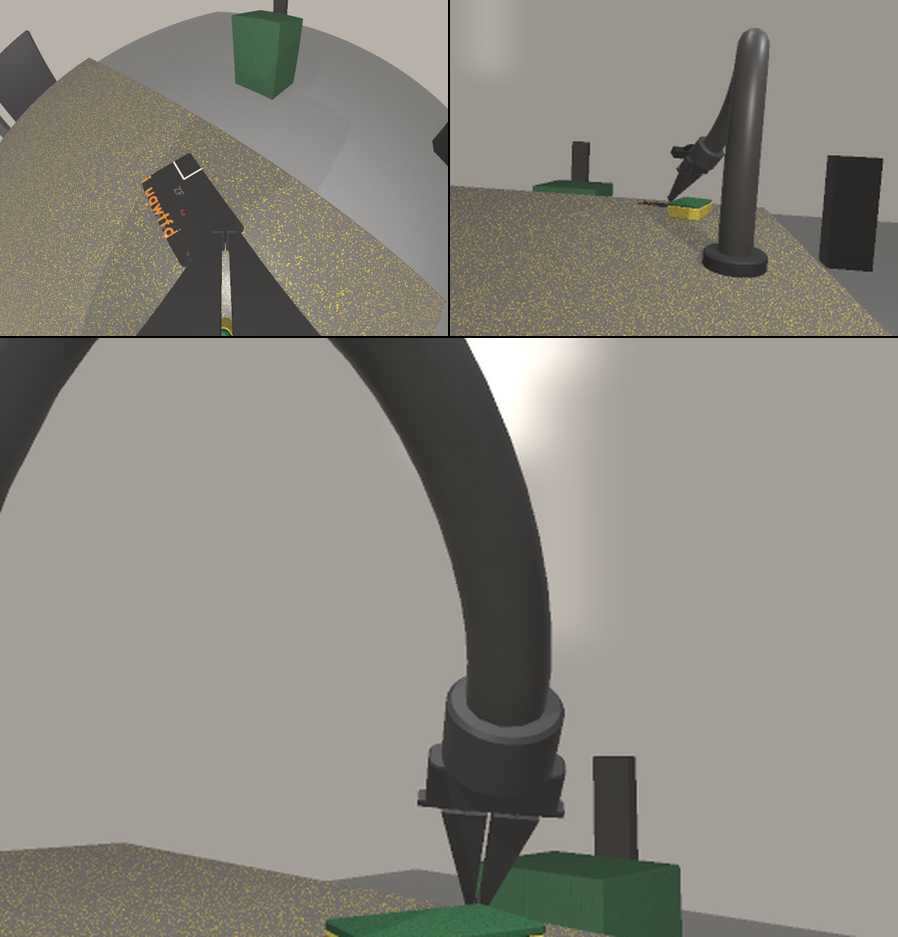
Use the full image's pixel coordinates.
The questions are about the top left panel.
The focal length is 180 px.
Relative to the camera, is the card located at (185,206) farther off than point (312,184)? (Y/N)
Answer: N
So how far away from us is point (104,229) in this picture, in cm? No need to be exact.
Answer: 13
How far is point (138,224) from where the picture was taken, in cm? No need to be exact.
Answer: 13
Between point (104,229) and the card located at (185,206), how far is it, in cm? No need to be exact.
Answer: 8
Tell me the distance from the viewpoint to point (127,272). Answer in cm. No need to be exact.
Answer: 11
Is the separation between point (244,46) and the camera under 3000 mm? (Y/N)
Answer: Y
